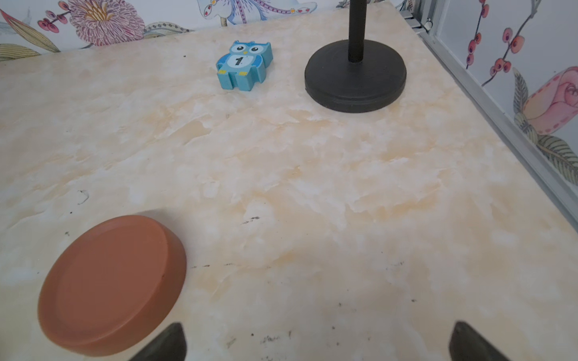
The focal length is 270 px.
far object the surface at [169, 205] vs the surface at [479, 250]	the surface at [169, 205]
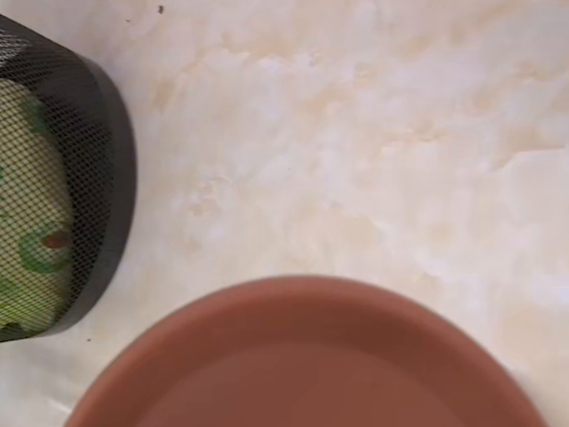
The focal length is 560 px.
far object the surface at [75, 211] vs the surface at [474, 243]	the surface at [75, 211]
